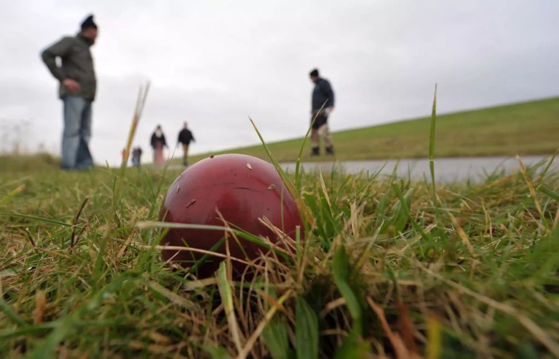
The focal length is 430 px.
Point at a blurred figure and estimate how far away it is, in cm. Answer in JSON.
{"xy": [76, 92], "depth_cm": 464.6}
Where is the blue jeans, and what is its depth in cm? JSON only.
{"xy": [76, 134], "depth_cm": 482.8}
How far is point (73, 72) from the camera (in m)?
4.793
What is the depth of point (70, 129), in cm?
477.5
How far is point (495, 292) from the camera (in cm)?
106.6
